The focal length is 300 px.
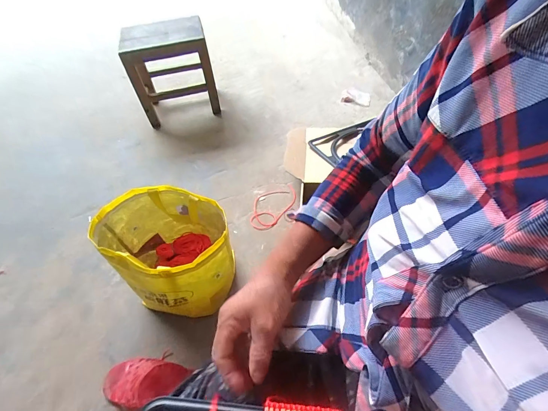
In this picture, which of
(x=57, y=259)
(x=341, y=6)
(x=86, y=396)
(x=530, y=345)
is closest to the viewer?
(x=530, y=345)

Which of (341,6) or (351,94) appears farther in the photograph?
(341,6)

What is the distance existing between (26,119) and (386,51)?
1.474 meters

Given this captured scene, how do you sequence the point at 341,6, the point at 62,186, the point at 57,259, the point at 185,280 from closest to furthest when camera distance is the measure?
the point at 185,280
the point at 57,259
the point at 62,186
the point at 341,6

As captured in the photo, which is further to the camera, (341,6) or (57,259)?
(341,6)

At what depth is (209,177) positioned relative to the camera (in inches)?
39.49

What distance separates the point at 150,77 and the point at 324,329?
1157 millimetres

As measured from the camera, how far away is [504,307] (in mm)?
194

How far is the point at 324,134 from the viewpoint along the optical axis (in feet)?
3.505

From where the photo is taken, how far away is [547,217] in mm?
160

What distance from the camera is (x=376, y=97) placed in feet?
3.802

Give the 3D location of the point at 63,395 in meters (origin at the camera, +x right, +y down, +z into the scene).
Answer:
(-0.470, 0.424, 0.672)

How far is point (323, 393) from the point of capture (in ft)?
1.091

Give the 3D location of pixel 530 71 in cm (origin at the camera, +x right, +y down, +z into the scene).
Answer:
(16.0, -8.4, 18.8)

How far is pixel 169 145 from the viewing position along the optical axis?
108.0 centimetres

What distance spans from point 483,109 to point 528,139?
4.0cm

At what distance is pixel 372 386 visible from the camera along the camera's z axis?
27.6 cm

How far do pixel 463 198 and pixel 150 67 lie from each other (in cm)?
115.5

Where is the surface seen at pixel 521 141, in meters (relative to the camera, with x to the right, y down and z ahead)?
(0.157, -0.041, 0.192)

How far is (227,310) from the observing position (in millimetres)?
343

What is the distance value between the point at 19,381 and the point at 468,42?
39.74 inches

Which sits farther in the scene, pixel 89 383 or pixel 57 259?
pixel 57 259

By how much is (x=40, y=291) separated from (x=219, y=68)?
1.066 metres
